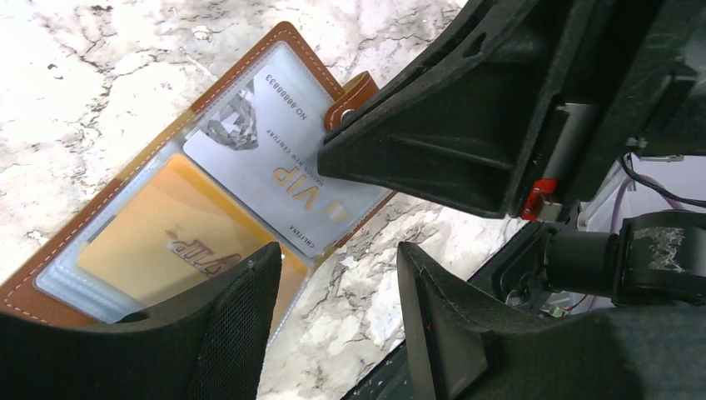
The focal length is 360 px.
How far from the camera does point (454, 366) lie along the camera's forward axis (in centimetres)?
6.9

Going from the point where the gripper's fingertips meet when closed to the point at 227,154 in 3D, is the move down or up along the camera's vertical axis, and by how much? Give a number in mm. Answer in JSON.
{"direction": "up", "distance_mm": 41}

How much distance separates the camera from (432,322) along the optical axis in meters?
0.087

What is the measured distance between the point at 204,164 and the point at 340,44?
11.6cm

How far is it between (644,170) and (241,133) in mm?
636

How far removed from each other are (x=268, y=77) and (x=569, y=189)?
0.418 ft

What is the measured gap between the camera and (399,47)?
0.251 metres

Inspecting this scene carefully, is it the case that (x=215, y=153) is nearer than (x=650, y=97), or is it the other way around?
(x=650, y=97)

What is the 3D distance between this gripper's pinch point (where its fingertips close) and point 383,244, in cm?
9.5

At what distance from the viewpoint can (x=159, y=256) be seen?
0.144 meters

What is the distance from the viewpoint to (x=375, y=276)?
0.236 m

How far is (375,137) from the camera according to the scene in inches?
5.65

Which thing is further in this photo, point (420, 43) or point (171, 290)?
point (420, 43)

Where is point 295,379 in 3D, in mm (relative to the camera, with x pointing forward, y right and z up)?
(199, -34, -97)

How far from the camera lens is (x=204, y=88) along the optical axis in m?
0.169

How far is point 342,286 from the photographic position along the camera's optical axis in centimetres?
22.0

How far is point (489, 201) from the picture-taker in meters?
0.142

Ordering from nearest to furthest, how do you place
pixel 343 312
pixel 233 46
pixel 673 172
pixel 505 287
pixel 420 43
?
pixel 233 46 → pixel 343 312 → pixel 420 43 → pixel 505 287 → pixel 673 172

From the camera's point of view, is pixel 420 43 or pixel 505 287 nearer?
pixel 420 43

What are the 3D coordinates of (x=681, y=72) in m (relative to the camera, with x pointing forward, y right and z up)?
(0.102, 0.093, 0.038)

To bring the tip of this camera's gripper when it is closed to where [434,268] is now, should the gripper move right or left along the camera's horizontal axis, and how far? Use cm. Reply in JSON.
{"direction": "right", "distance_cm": 3.1}

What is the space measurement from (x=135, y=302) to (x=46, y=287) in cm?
2.8

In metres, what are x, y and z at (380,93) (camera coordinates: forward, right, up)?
(0.149, 0.010, 0.046)

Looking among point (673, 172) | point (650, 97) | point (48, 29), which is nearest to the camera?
point (650, 97)

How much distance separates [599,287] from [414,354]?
11.81 inches

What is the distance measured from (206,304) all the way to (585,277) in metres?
0.357

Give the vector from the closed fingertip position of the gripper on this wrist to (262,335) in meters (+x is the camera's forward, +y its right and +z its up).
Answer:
(-0.033, -0.023, -0.024)
